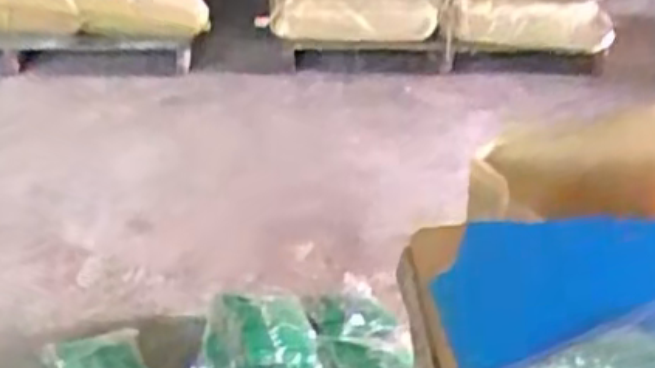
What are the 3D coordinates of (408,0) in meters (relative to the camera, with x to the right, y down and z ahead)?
(0.222, -0.502, 2.456)

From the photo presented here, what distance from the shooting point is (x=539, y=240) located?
762 millimetres

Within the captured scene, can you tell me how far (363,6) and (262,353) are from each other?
1408 mm

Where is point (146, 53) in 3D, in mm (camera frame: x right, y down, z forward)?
(-540, -392, 2773)

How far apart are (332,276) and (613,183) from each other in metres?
1.003

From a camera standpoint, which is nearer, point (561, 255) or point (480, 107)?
point (561, 255)

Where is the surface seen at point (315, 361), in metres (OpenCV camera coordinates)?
(-0.019, 0.281, 1.414)

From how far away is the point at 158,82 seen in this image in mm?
2399

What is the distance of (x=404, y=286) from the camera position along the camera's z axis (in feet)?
2.319

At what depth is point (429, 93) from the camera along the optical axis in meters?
2.373

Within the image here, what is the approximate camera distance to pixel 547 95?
2.285 metres

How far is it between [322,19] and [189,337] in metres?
1.318

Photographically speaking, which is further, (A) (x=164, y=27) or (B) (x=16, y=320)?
(A) (x=164, y=27)

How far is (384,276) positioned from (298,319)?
427mm

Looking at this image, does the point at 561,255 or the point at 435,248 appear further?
the point at 561,255

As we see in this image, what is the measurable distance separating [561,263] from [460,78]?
157.9 centimetres

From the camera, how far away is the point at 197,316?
175.6cm

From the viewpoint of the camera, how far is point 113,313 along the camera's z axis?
5.969 feet

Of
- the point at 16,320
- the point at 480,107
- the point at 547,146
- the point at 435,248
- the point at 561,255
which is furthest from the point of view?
the point at 480,107

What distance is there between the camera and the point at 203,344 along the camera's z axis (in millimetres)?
1652

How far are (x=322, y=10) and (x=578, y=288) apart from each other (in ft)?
6.607

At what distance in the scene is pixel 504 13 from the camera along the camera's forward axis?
224.7 centimetres

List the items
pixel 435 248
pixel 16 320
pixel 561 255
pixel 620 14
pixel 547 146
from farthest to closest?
pixel 620 14 → pixel 16 320 → pixel 547 146 → pixel 561 255 → pixel 435 248
